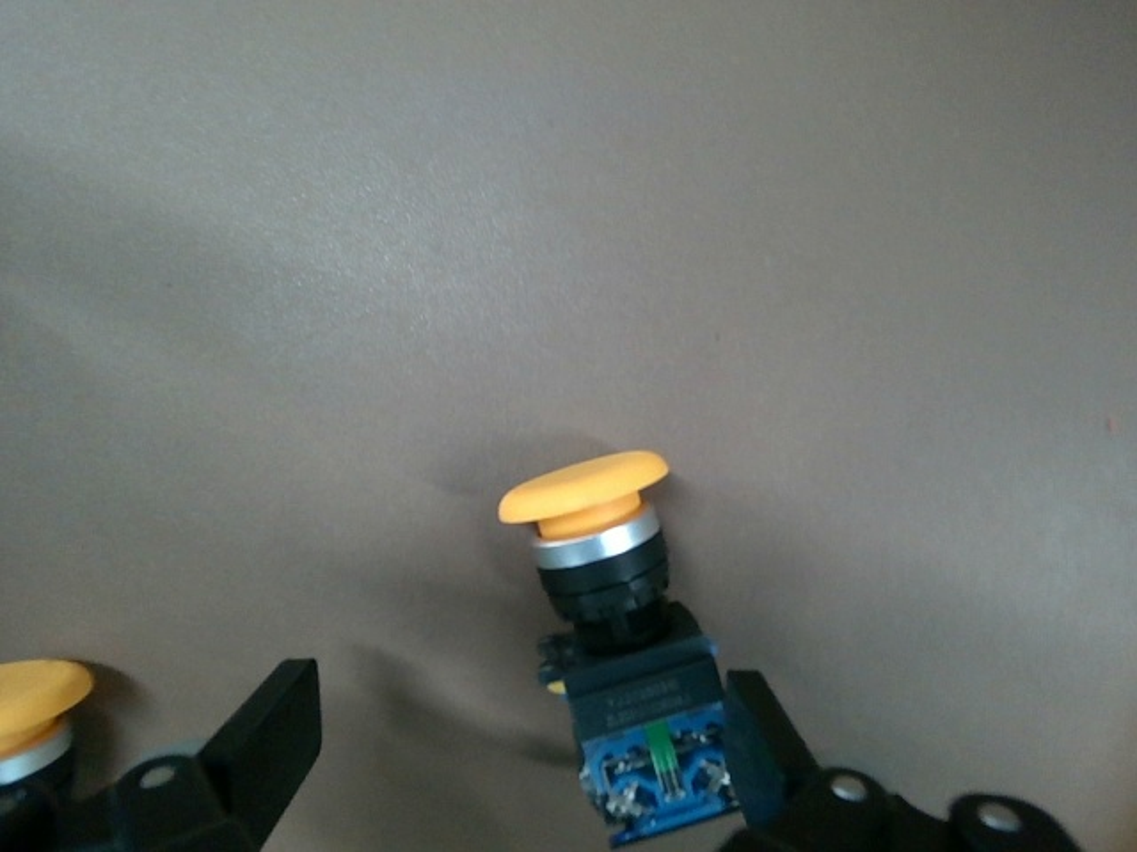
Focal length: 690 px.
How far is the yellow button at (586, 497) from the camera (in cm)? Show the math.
Real size: about 3.7 cm
Edge pixels: (505, 523), (664, 474)
Apparent size = sqrt((664 - 505)^2 + (523 - 474)^2) = 166 px
Depth = focal length * real size / apparent size = 690 * 3.7 / 166 = 15.4 cm
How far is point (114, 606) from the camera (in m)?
0.176
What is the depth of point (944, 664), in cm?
17.2
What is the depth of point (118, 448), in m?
0.176
